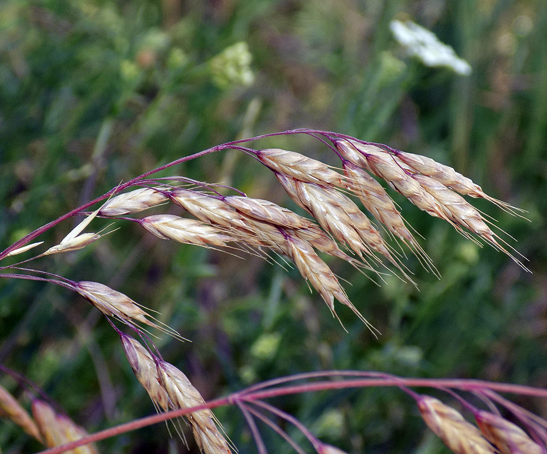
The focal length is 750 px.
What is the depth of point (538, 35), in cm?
29.2
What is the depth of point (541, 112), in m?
0.277
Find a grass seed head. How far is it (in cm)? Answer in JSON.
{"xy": [319, 275], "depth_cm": 11.2}
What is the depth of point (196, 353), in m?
0.227
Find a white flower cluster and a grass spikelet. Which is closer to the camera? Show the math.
White flower cluster: pixel (428, 47), depth ≈ 21.4 cm
Grass spikelet: pixel (449, 178), depth ≈ 11.2 cm
Comparison: 11.2 < 21.4
Answer: grass spikelet
